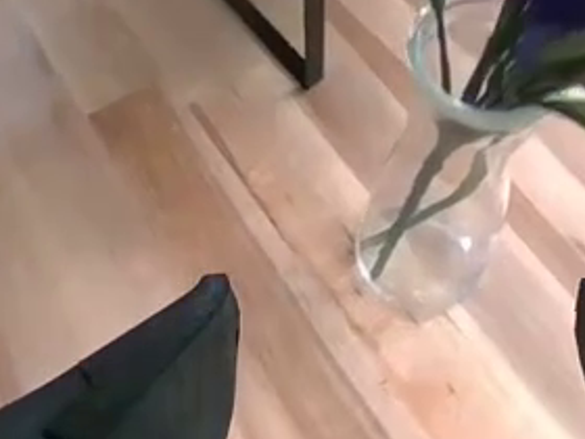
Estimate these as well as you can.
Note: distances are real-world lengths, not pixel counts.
The segment joining point (97, 111) and point (249, 61) has a length of eight centimetres.
The segment joining point (427, 172) and point (527, 111) has a length of six centimetres.
The segment joining point (477, 230) and point (157, 70) has a length of eighteen centimetres.
As far as I can tell, point (249, 61) is thirty-five centimetres from the camera.
The z-distance from the camera to point (97, 111) is thirty-four centimetres.
From the viewpoint of this photo, point (525, 182) is thirty-two centimetres away.
